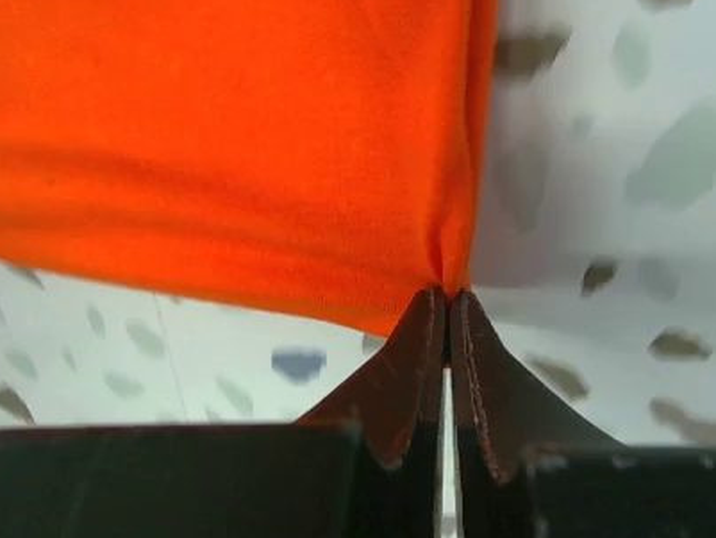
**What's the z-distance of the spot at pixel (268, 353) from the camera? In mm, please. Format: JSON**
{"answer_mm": 217}

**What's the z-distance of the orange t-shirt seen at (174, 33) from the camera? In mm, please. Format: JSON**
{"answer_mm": 171}

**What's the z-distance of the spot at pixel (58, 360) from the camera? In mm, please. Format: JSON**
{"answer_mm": 267}

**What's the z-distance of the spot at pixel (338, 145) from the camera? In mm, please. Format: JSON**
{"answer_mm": 163}

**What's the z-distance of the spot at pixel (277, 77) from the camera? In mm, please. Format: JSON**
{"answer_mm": 163}

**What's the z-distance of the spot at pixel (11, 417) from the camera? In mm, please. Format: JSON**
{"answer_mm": 299}

